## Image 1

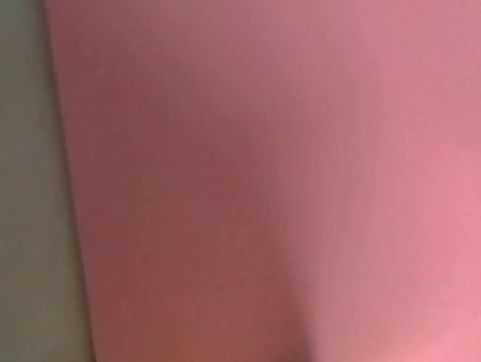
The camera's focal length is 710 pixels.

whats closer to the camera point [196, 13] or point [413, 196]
Between point [196, 13] and point [413, 196], the lens is nearest to point [196, 13].
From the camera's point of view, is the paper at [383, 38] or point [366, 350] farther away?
Of point [366, 350] and the paper at [383, 38], the one sitting further away is point [366, 350].
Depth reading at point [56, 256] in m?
The range from the camera to point [56, 256] is 0.070 m.
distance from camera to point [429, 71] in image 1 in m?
Relative to the camera, point [429, 71] in image 1 sits at a depth of 0.084 m.
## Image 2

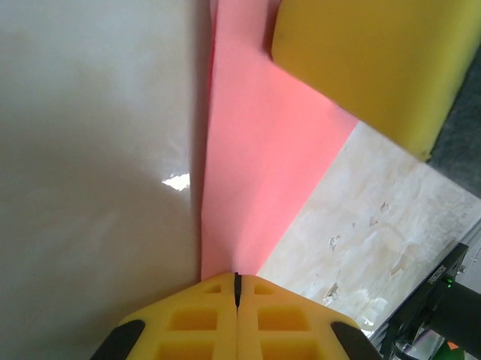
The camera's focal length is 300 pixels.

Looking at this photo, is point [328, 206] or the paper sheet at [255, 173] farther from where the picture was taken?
Of point [328, 206] and the paper sheet at [255, 173], the more distant from the viewpoint is point [328, 206].
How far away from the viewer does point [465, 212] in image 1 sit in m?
The camera sees point [465, 212] in image 1 at a depth of 0.099 m.
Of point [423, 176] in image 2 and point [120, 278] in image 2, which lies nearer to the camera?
Looking at point [423, 176] in image 2 and point [120, 278] in image 2, what sits nearer the lens is point [120, 278] in image 2.
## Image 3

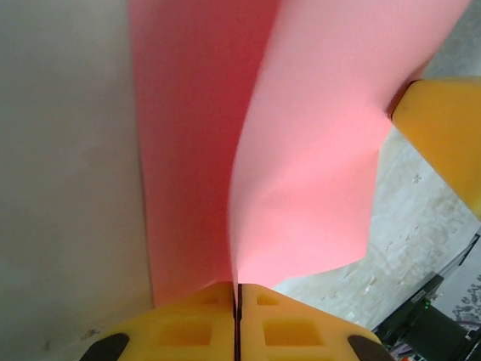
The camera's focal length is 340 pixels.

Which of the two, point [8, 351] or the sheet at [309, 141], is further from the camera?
Of point [8, 351] and the sheet at [309, 141], the one farther from the camera is the sheet at [309, 141].
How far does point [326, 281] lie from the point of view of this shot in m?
From the lens, point [326, 281] is about 0.176 m away.
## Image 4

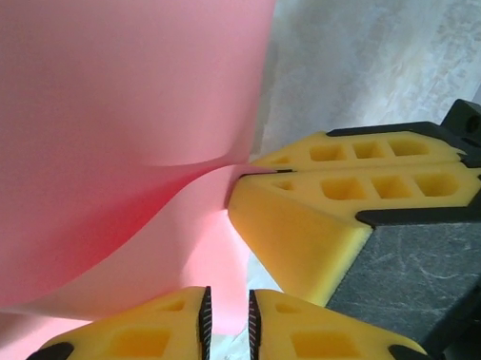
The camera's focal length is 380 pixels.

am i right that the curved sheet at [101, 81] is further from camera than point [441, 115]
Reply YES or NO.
NO.
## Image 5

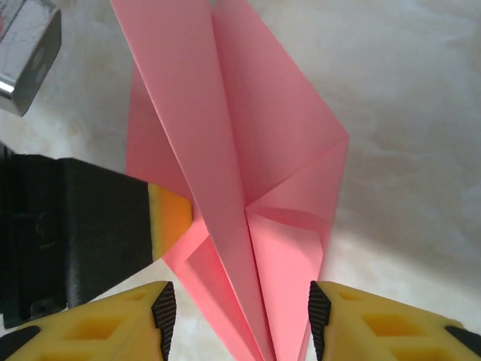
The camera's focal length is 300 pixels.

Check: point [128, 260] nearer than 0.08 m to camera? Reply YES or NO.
NO.
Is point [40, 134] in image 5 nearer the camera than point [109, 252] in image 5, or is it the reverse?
Of point [40, 134] in image 5 and point [109, 252] in image 5, nearest the camera position is point [109, 252] in image 5.
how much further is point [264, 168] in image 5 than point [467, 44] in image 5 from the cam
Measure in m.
From the camera, point [264, 168] in image 5 is more distant than point [467, 44] in image 5 by 0.039 m.
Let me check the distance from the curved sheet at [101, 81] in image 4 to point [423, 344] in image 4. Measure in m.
A string stretched from the curved sheet at [101, 81] in image 4 to point [423, 344] in image 4 would measure 0.110 m.
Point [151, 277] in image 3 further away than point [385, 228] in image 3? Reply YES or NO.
NO.
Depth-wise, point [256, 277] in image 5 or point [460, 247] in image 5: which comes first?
Of point [256, 277] in image 5 and point [460, 247] in image 5, the one in front from the camera's view is point [460, 247] in image 5.
